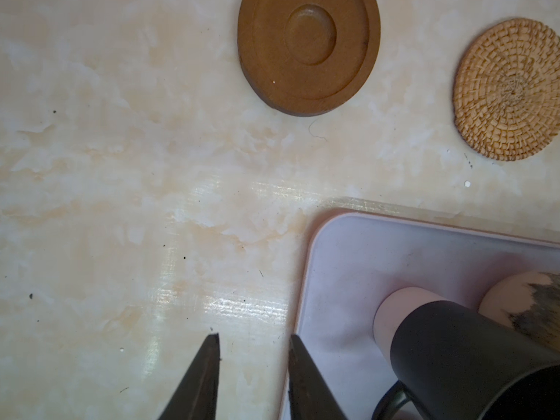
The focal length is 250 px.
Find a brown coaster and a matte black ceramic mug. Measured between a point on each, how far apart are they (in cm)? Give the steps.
Brown coaster: at (308, 32), depth ≈ 19.1 cm
Matte black ceramic mug: at (480, 378), depth ≈ 13.1 cm
Difference in the image plane ≈ 22.5 cm
Depth difference = 19.1 − 13.1 = 6.0 cm
Straight-line distance = √(difference in the image plane² + depth difference²) = √(22.5² + 6.0²) = 23.3 cm
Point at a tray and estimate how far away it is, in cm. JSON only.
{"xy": [372, 254], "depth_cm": 21.8}
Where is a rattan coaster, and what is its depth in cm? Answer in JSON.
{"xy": [514, 83], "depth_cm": 20.8}
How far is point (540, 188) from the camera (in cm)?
22.6
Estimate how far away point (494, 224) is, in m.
0.23
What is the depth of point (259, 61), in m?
0.19
